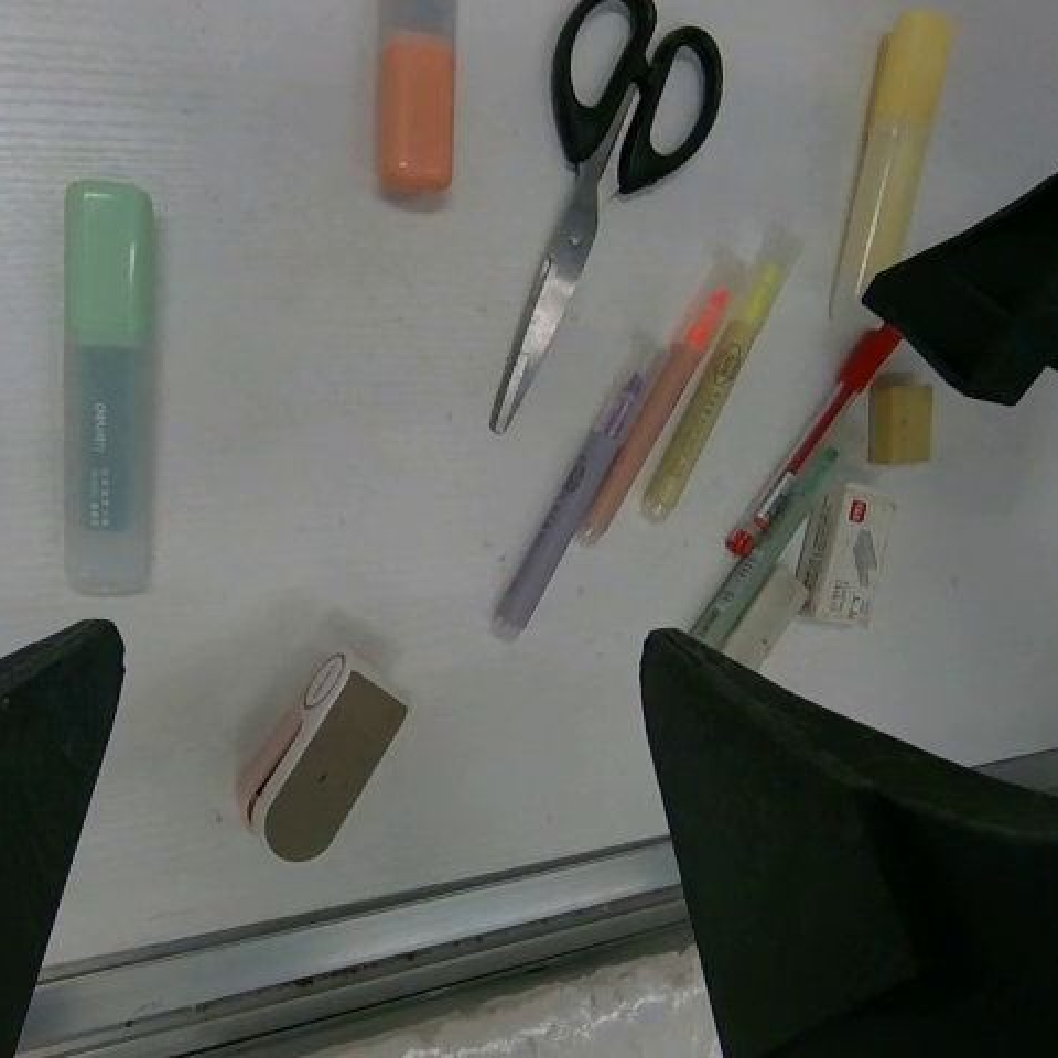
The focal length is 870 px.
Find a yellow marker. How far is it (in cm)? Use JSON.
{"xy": [781, 247], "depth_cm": 33.0}
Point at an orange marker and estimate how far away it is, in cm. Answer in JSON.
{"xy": [419, 49], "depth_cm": 26.0}
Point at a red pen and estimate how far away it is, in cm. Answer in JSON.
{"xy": [873, 353], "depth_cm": 34.5}
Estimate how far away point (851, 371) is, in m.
0.346
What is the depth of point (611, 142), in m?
0.296
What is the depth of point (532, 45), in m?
0.287
